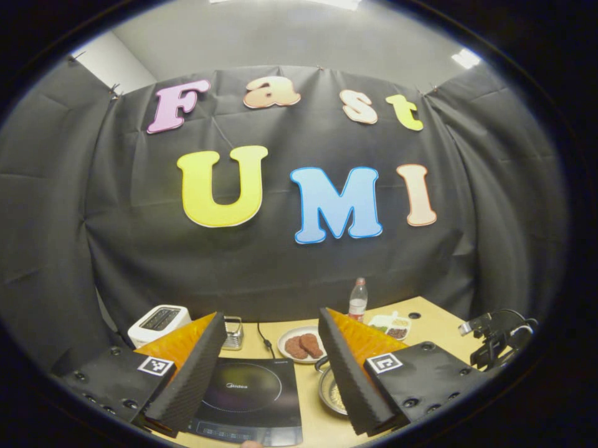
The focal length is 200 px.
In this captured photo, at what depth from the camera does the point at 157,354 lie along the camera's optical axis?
0.191 ft

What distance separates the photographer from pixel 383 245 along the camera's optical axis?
2.635 feet

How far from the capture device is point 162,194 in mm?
639

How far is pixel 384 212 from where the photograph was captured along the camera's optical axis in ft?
2.606

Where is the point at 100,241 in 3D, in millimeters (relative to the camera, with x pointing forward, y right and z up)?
(549, -873, -83)

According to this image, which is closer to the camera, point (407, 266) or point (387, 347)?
point (387, 347)

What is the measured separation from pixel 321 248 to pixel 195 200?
531 millimetres

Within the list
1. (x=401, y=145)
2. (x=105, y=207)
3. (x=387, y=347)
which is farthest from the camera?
(x=401, y=145)

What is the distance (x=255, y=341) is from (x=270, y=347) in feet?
0.311

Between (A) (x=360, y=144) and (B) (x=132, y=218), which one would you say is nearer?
(B) (x=132, y=218)

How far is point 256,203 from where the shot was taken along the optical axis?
71.5cm

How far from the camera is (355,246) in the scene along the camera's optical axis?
0.790 m

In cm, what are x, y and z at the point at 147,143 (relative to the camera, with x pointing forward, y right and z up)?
(61.3, -63.8, 41.6)

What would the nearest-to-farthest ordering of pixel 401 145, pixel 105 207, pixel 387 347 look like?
pixel 387 347 < pixel 105 207 < pixel 401 145

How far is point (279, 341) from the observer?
0.580 meters

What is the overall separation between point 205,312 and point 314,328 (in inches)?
18.44

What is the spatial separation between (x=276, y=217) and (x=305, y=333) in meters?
0.517

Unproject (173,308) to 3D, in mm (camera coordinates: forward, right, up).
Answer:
(519, -415, -334)

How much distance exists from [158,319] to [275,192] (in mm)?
658

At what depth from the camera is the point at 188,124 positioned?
2.157 feet

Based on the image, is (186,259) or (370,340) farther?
(186,259)

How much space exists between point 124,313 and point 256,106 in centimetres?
127.2

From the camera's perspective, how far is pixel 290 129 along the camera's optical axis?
2.401 feet
